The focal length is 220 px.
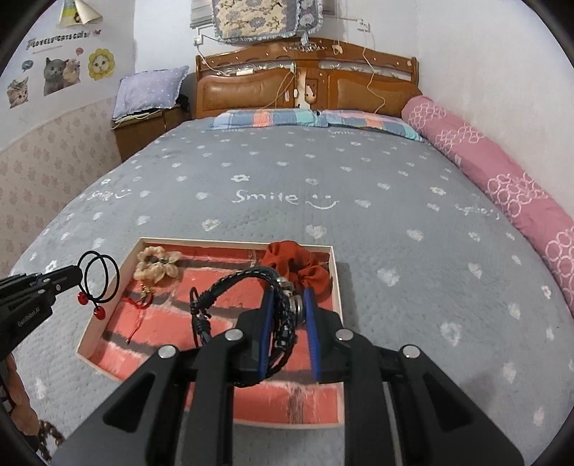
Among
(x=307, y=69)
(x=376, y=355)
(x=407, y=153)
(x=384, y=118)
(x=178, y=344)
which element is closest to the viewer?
(x=376, y=355)

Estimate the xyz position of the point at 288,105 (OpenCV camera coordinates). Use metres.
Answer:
(0.006, -0.932, 1.398)

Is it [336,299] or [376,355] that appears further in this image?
[336,299]

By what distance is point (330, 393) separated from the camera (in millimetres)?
187

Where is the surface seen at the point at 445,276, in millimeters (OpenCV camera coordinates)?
(270, 70, 304)

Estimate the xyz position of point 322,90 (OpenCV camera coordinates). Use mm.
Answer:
(250, -1047, 1340)

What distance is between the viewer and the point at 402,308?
0.269 meters

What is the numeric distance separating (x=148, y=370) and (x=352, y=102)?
1.704 metres

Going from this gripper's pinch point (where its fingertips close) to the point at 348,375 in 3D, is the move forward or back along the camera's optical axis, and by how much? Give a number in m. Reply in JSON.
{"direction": "back", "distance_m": 0.071}

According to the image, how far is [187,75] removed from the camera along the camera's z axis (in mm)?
1356

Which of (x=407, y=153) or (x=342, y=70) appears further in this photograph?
(x=342, y=70)

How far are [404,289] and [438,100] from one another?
154.2 cm

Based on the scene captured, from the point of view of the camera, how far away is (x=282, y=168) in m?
0.642

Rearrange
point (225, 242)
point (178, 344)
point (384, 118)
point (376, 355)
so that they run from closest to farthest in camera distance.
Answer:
point (376, 355) < point (178, 344) < point (225, 242) < point (384, 118)

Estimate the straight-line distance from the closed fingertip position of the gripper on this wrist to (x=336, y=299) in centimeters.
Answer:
15.0

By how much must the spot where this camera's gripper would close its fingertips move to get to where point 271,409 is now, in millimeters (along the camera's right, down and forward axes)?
(-18, 141, 45)

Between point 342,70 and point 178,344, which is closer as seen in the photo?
point 178,344

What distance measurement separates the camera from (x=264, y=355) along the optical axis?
6.7 cm

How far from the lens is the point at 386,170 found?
662 millimetres

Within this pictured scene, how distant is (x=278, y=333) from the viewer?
0.330 feet

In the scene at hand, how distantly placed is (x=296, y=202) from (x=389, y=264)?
243 mm

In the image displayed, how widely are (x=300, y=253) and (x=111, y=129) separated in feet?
6.636

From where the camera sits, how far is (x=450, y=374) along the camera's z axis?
0.178 m

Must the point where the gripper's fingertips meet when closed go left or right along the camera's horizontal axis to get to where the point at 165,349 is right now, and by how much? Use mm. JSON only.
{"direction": "left", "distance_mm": 43}

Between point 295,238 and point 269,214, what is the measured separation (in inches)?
3.63

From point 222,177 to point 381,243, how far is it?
454mm

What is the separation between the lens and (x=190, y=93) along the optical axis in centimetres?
143.2
